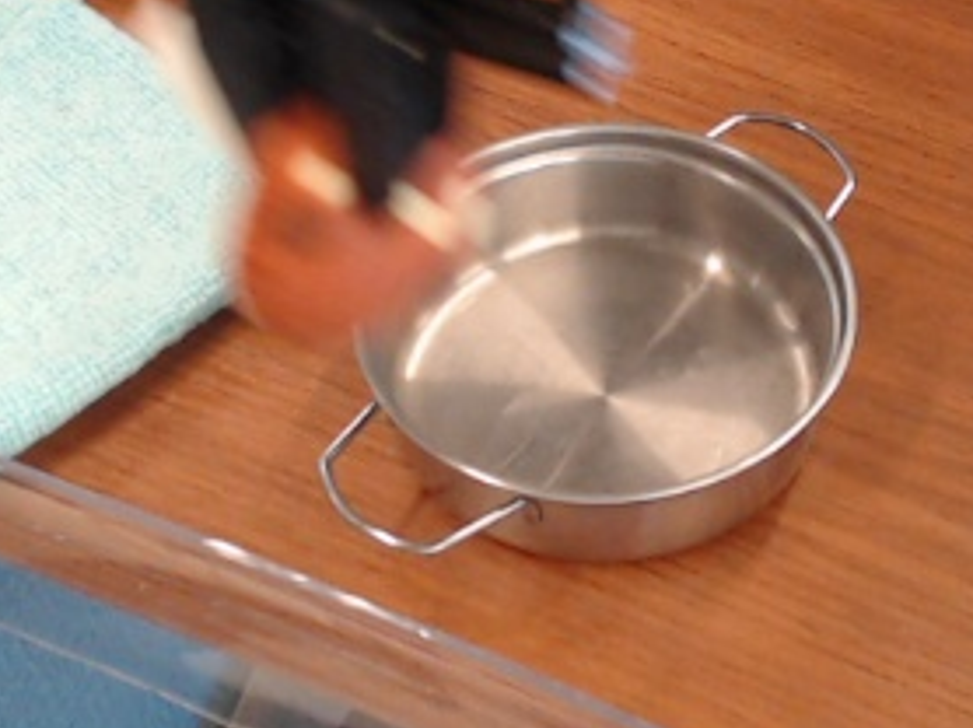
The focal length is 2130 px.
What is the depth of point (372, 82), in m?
0.345
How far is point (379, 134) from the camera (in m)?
0.354
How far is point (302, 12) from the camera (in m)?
0.375
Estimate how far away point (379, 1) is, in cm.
33.4
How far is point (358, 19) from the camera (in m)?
0.336
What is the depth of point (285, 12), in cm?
37.2
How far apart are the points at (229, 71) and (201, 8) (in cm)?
1.3
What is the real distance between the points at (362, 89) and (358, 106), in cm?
0.5
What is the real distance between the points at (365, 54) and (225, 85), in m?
0.036
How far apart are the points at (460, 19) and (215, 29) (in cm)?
4.5
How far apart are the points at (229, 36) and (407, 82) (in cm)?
3.3
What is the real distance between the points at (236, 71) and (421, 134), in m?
0.035
